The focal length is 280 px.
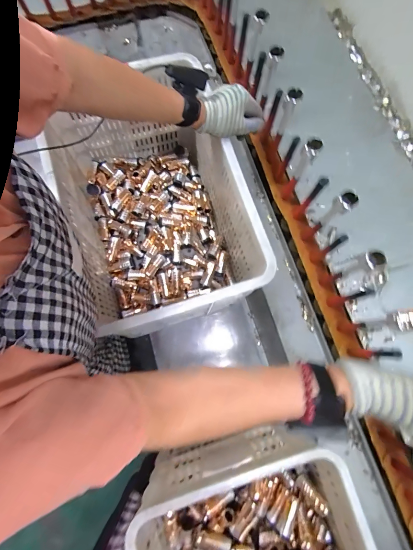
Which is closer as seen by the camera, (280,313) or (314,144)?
(314,144)

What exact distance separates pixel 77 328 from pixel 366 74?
0.931 m

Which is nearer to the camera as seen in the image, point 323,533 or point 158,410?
point 158,410

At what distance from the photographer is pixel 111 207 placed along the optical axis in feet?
2.396

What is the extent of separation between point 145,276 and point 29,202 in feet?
1.573

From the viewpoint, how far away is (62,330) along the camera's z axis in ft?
0.846

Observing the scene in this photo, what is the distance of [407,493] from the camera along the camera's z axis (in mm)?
489

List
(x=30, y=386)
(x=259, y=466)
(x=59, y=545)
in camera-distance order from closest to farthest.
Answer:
1. (x=30, y=386)
2. (x=259, y=466)
3. (x=59, y=545)

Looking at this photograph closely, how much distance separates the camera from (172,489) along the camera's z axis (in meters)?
0.469

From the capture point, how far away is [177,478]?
0.515 m

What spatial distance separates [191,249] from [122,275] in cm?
20.1

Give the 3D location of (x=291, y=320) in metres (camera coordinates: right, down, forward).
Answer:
(0.177, 0.094, 0.574)

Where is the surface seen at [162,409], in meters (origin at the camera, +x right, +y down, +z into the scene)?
(-0.046, 0.141, 0.289)

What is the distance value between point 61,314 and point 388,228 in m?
0.695

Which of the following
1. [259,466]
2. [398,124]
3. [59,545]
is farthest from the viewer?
[59,545]

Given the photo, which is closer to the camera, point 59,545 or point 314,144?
point 314,144

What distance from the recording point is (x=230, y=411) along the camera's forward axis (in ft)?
0.964

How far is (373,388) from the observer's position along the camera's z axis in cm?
29.6

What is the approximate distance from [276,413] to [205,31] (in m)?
0.958

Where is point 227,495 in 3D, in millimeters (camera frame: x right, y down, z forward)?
(42, 440, 549)

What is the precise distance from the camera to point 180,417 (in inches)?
11.27

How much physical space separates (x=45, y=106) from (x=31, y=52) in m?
0.058

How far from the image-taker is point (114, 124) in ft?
2.291
